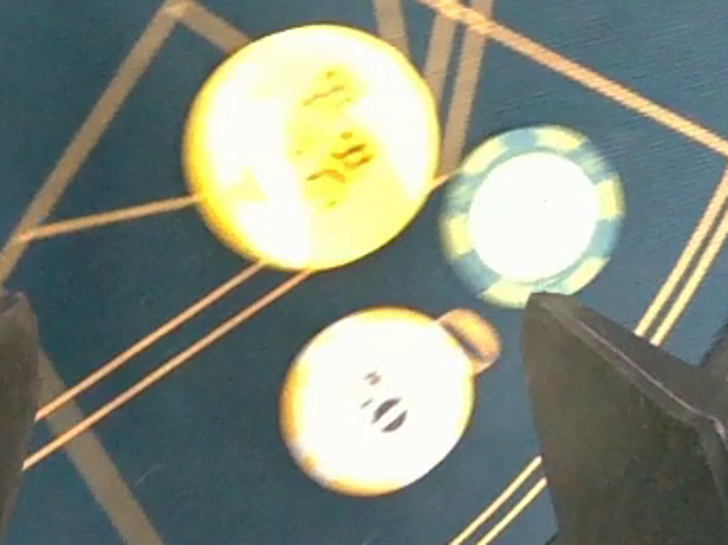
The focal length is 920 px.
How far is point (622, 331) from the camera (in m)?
0.121
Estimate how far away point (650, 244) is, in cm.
21.0
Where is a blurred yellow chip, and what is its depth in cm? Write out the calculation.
Pixel: (310, 147)
Opposite edges: (183, 147), (438, 147)
Apparent size = 438 - 183 = 255 px
Physical size: about 5.4 cm
Depth = focal length * physical size / apparent size = 920 * 5.4 / 255 = 19.5 cm
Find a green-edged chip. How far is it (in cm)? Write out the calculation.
Pixel: (531, 215)
Opposite edges: (440, 237), (620, 190)
Apparent size = sqrt((620 - 440)^2 + (237 - 190)^2) = 186 px
Physical size: about 4.3 cm
Depth = focal length * physical size / apparent size = 920 * 4.3 / 186 = 21.3 cm
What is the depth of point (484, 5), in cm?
19.9
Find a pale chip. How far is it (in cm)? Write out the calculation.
Pixel: (380, 401)
Opposite edges: (304, 473), (448, 329)
Apparent size = sqrt((448 - 304)^2 + (473 - 329)^2) = 204 px
Physical size: about 4.5 cm
Depth = focal length * physical size / apparent size = 920 * 4.5 / 204 = 20.3 cm
